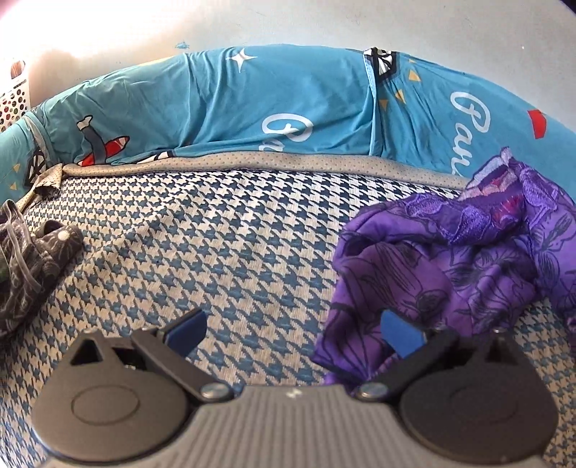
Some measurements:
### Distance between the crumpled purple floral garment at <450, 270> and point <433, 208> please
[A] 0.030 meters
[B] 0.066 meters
B

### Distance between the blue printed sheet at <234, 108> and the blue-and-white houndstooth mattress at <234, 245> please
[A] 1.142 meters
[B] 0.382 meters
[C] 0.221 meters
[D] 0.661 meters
C

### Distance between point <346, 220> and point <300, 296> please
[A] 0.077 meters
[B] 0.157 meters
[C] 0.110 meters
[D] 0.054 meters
C

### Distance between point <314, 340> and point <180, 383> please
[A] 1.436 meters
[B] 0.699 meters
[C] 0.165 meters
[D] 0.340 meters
C

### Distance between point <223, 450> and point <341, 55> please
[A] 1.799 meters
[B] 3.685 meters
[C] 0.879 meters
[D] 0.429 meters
D

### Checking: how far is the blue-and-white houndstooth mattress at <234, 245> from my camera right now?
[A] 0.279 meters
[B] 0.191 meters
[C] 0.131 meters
A

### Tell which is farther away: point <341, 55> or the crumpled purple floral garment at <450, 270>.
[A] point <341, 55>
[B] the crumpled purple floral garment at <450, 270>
A

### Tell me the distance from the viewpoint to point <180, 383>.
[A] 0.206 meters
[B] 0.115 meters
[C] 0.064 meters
C

